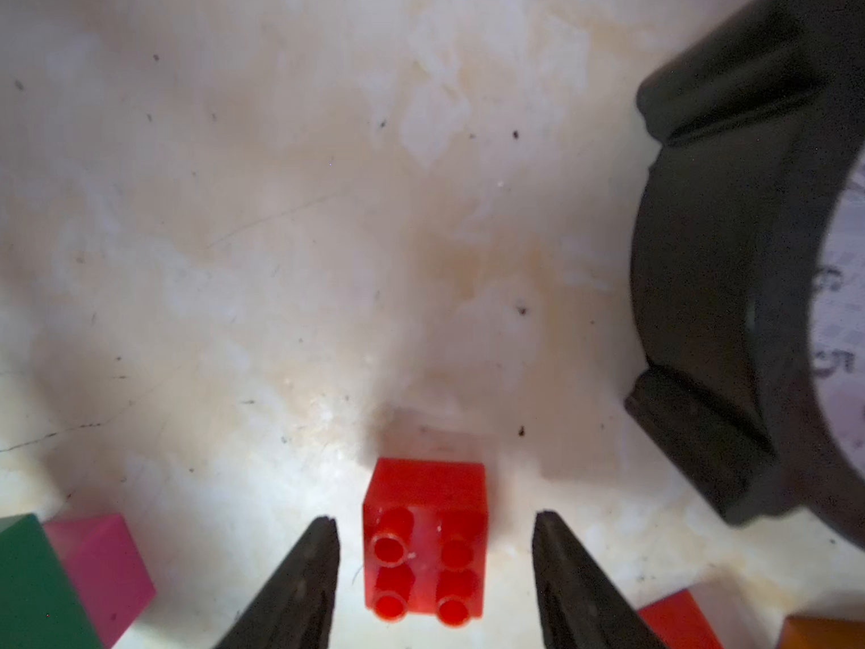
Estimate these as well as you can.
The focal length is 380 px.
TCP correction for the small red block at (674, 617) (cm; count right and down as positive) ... 7, 3
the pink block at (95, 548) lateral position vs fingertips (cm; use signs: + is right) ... -10
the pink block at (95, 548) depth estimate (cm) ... 12
